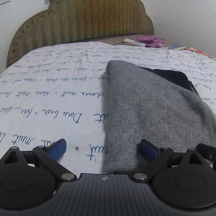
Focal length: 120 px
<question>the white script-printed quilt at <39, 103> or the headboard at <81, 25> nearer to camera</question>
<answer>The white script-printed quilt</answer>
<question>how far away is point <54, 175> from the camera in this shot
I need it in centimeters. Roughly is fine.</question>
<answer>6cm</answer>
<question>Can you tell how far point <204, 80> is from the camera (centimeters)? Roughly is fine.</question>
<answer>37cm</answer>
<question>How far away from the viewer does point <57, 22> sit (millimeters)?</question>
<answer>717mm</answer>
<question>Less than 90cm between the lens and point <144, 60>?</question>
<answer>Yes</answer>
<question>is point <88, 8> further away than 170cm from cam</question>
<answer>No</answer>
